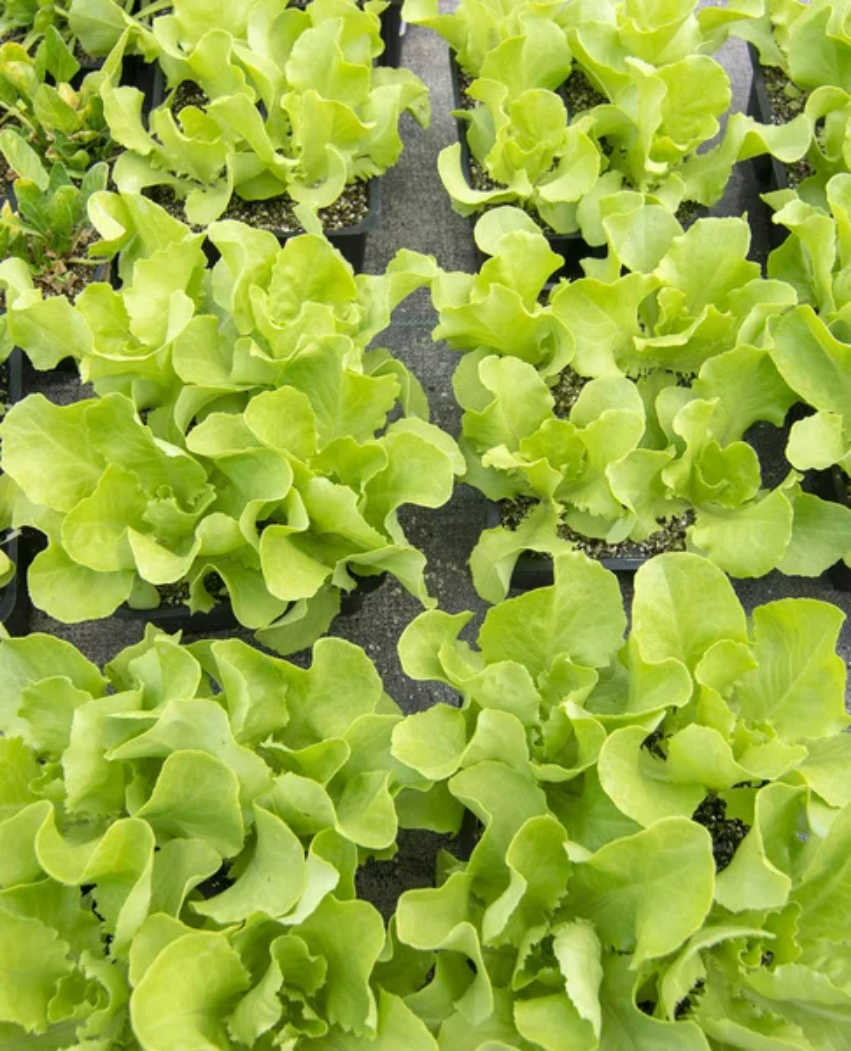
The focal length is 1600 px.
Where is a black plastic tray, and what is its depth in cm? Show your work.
Position in the image: (225, 612)
Edges: (116, 615), (386, 577)
Apparent span = √((386 - 116)² + (615 - 577)²) = 273 px
True span ≈ 13.5 cm
Depth = focal length · true span / apparent span = 1600 · 13.5 / 273 = 79.1 cm
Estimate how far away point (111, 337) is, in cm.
77.9
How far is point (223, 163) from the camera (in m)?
0.869
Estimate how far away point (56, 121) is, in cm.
90.3
